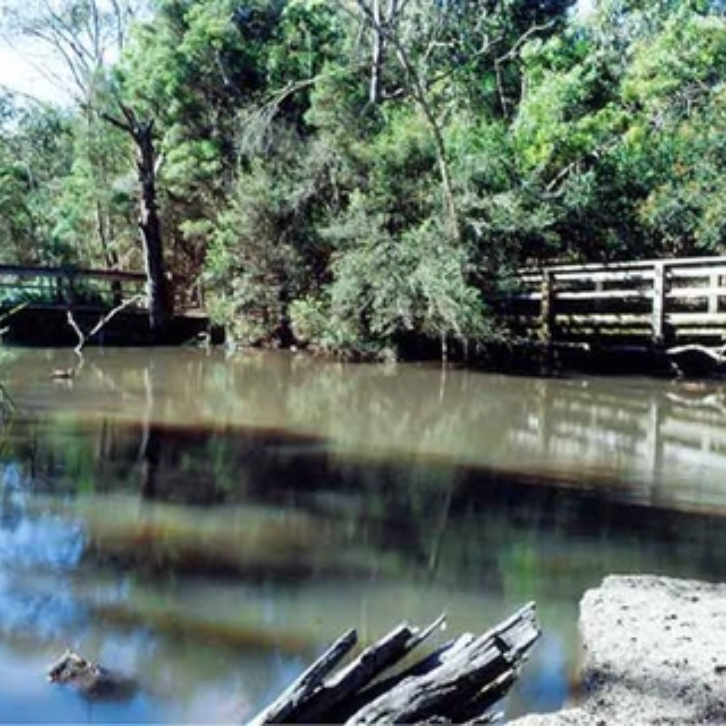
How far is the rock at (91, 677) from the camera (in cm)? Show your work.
Edge pixels: (56, 659), (130, 697)
Actual span: about 29.9 cm
Span in the image = sqrt((130 - 56)^2 + (697 - 659)^2) = 83 px
Focal length: about 900 px
Distance = focal length * actual span / span in the image = 900 * 29.9 / 83 = 324.2 cm
